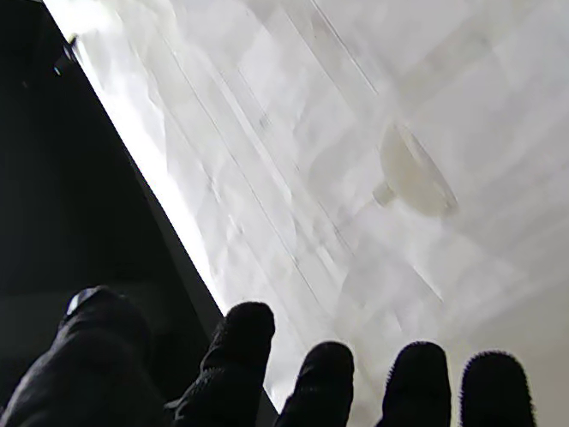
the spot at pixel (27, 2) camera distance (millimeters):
3081
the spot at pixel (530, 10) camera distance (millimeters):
553
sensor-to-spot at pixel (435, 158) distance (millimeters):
625
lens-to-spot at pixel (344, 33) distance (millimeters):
679
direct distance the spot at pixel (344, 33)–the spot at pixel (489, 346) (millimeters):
470
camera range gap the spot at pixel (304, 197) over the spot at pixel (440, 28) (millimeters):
148
